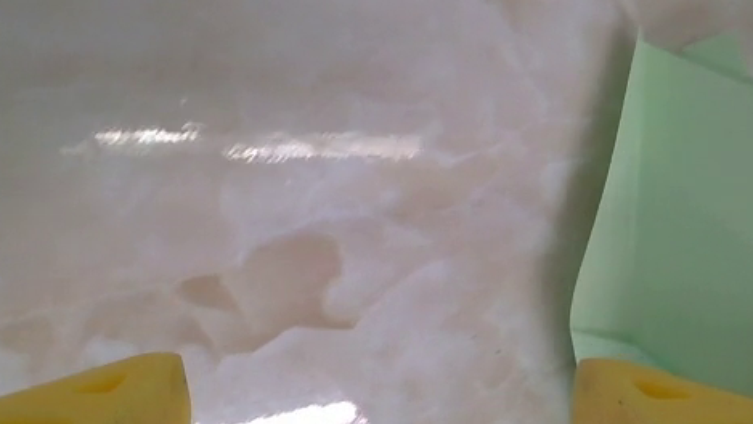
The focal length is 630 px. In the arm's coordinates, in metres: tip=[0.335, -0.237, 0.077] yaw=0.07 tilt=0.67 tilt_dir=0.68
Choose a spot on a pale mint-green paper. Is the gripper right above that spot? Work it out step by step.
Pale mint-green paper: pixel (745, 190)
Where the gripper would land: (234, 283)
Gap right in the image: about 0.153 m
Gap up in the image: about 0.014 m
Image right, in the arm's axes = (cos(yaw), sin(yaw)) = (cos(0.07), sin(0.07)) = (0.998, 0.070)
Image up, in the arm's axes = (-sin(yaw), cos(yaw)) = (-0.070, 0.998)
Move = gap right * image right + gap up * image up = 0.153 * (0.998, 0.070) + 0.014 * (-0.070, 0.998) = (0.152, 0.025) m
New position = tip + move = (0.335, -0.237) + (0.152, 0.025) = (0.487, -0.212) m
Length of the move = sqrt(0.152^2 + 0.025^2) = 0.154 m
Lined up (within 0.02 m)? 0.154 >= 0.02, so no
